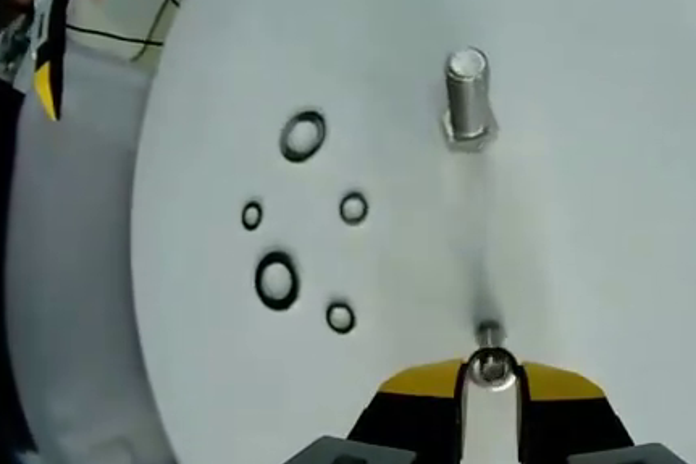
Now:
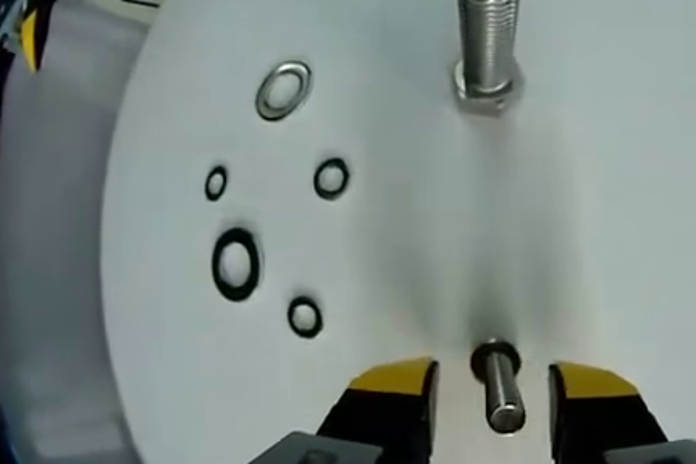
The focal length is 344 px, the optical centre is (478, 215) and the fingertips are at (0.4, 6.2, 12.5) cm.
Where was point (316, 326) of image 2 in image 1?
[351, 324]
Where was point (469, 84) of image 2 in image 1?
[455, 131]
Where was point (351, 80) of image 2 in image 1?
[360, 124]
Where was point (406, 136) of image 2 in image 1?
[409, 173]
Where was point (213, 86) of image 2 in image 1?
[236, 131]
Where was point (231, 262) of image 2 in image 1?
[273, 279]
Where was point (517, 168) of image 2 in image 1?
[497, 195]
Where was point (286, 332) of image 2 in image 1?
[326, 331]
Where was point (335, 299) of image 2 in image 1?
[365, 303]
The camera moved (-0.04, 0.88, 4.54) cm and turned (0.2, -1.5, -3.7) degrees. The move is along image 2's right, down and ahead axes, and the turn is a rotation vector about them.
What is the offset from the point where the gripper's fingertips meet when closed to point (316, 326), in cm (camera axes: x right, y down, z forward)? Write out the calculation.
Same point in image 1: (351, 324)
Lens distortion: too large to triangulate
Depth by eye ≈ 13.1 cm
Right of the camera ≈ -7.0 cm
Down from the camera ≈ 4.8 cm
Offset = (right, down, depth) - fingertips = (-7.0, 4.8, 13.1) - (0.4, 6.2, 12.5) = (-7.4, -1.4, 0.6) cm
Between the fingers? no
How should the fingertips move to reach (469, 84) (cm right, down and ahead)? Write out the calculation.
Same point in image 1: (455, 131)
Lens distortion: too large to triangulate
Depth by eye ≈ 13.3 cm
Right of the camera ≈ -0.4 cm
Down from the camera ≈ -5.3 cm
Offset = (right, down, depth) - fingertips = (-0.4, -5.3, 13.3) - (0.4, 6.2, 12.5) = (-0.8, -11.5, 0.8) cm
Between the fingers? no
